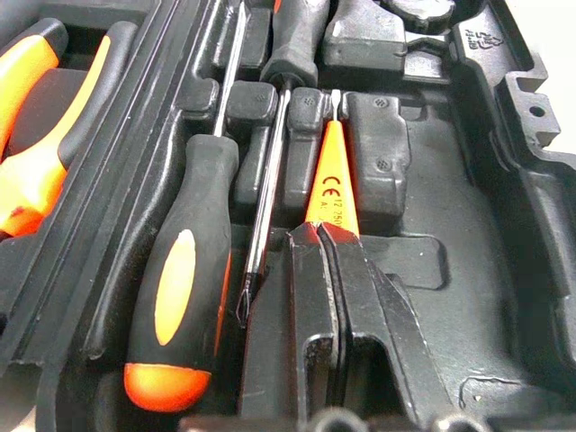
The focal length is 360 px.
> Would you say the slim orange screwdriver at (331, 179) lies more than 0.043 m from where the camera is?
yes
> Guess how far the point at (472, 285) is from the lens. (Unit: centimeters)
10.7 cm
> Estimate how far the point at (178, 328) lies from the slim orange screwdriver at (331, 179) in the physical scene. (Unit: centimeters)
5.6 cm
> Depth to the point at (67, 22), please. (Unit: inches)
5.9 in
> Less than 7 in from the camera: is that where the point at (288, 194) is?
yes
